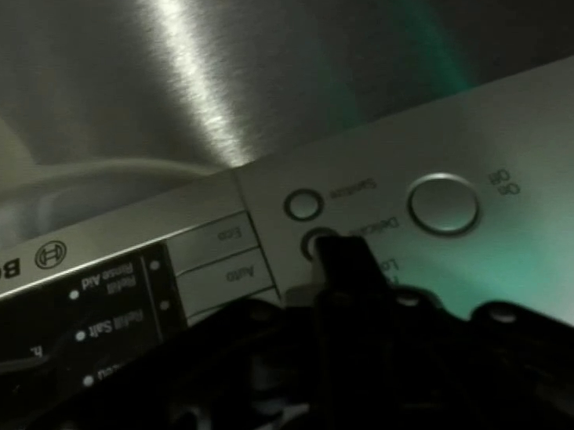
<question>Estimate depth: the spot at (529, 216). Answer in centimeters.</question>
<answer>about 18.5 centimeters</answer>
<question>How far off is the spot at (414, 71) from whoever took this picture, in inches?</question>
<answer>about 9.7 inches</answer>
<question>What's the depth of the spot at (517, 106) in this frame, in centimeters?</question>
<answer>about 20.9 centimeters</answer>
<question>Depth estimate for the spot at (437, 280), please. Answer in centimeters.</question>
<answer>about 17.7 centimeters</answer>
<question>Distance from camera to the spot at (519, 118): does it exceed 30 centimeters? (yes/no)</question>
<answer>no</answer>
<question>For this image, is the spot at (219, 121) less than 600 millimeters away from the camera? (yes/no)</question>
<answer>yes</answer>
